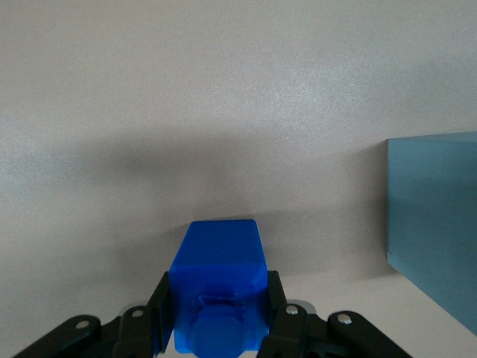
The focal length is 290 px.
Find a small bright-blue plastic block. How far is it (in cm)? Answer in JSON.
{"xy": [218, 272], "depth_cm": 13.0}
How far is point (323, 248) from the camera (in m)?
0.207
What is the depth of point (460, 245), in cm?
13.4
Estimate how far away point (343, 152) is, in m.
0.196
